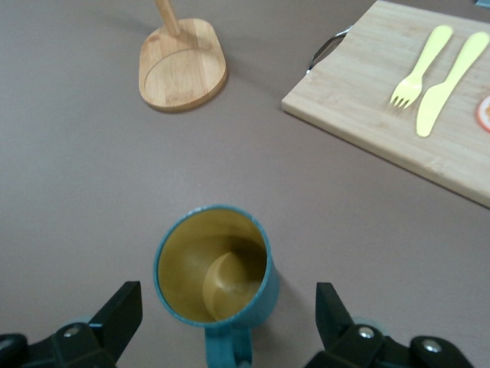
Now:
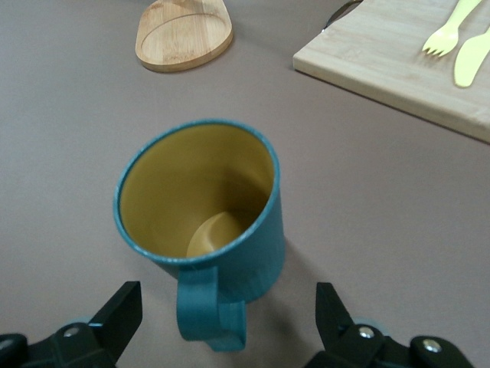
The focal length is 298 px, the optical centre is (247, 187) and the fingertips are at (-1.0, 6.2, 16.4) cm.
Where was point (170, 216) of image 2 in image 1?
[188, 269]
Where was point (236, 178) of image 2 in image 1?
[238, 234]
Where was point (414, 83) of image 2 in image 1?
[383, 131]
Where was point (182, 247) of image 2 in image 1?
[198, 287]
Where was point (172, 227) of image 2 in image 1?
[190, 276]
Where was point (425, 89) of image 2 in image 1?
[392, 138]
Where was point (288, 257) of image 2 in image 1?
[281, 290]
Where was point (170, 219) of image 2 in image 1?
[188, 271]
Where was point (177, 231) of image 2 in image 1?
[193, 276]
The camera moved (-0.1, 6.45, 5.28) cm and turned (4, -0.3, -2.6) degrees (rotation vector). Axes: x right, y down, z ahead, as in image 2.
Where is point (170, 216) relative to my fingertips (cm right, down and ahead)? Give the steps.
Same point in image 1: (188, 269)
Lens distortion: small
Corrected for the turn = (188, 269) rotated by (-4, 0.3, 2.6) degrees = (184, 289)
Parallax in y = 289 − 216 = 73 px
Pixels from centre = 289 − 187 = 102 px
Depth = (focal length × move down − pixels from centre × move ahead) / parallax = (298 × 6.45 − 102 × 5.28) / 73 = (1922.1 − 538.56) / 73 = 1383.54 / 73 = 19.0 cm
Right of the camera = (x − centre x) × depth / focal length = (170 − 247) × 19.0 / 298 = -4.9 cm
Down from the camera = (y − centre y) × depth / focal length = (216 − 187) × 19.0 / 298 = 1.8 cm
From the fingertips = (right, down, depth) − fingertips = (-4.9, 1.8, 19.0) − (-1.0, 6.2, 16.4) = (-3.9, -4.4, 2.6) cm
Is that point where the fingertips would close? no
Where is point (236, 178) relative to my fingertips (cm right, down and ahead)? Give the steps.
Same point in image 1: (238, 234)
Lens distortion: small
Corrected for the turn = (238, 234) rotated by (-4, 0.3, 2.6) degrees = (237, 255)
Parallax in y = 255 − 178 = 77 px
Pixels from centre = 255 − 187 = 68 px
Depth = (focal length × move down − pixels from centre × move ahead) / parallax = (298 × 6.45 − 68 × 5.28) / 77 = (1922.1 − 359.04) / 77 = 1563.06 / 77 = 20.3 cm
Right of the camera = (x − centre x) × depth / focal length = (236 − 247) × 20.3 / 298 = -0.7 cm
Down from the camera = (y − centre y) × depth / focal length = (178 − 187) × 20.3 / 298 = -0.6 cm
From the fingertips = (right, down, depth) − fingertips = (-0.7, -0.6, 20.3) − (-1.0, 6.2, 16.4) = (0.3, -6.8, 3.9) cm
Is that point where the fingertips would close? no
